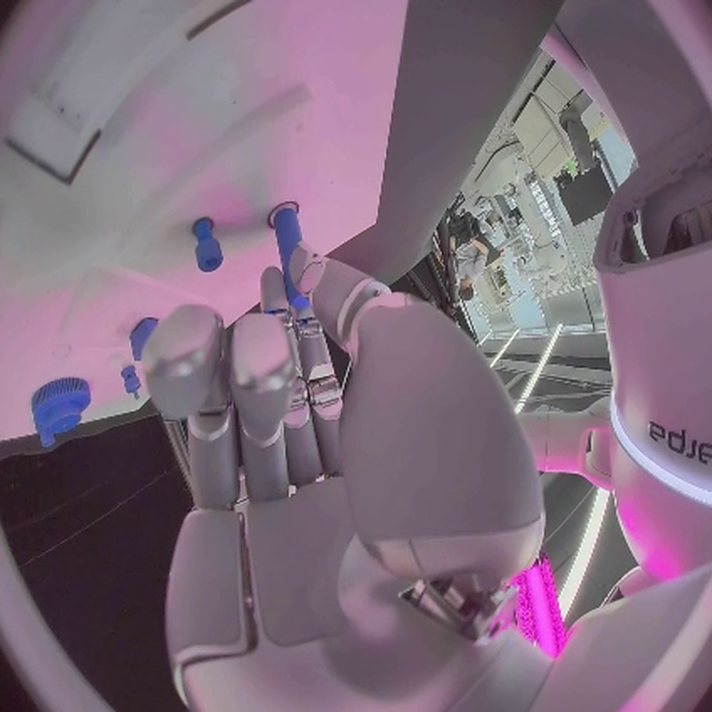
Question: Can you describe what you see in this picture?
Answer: A grey robotic hand reaches toward blue peg-like parts on a pale, pink-lit surface, with part of a robot body and a busy room in the background.

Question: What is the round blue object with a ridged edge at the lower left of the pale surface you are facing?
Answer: It looks like a blue gear or a knob with a toothed edge.

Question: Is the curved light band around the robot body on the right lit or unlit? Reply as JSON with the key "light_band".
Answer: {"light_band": "lit"}

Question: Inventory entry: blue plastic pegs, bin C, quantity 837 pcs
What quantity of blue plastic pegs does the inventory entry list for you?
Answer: 837 pcs

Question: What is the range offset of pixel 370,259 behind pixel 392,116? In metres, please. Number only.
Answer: 0.236

